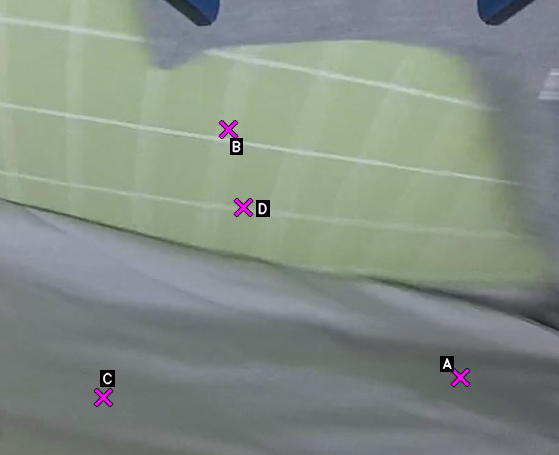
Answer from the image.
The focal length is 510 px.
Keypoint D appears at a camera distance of 24 centimetres.
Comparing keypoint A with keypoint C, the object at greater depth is keypoint A.
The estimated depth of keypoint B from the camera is 21 centimetres.
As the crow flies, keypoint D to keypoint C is 13 centimetres.
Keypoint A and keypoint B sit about 25 centimetres from each other.
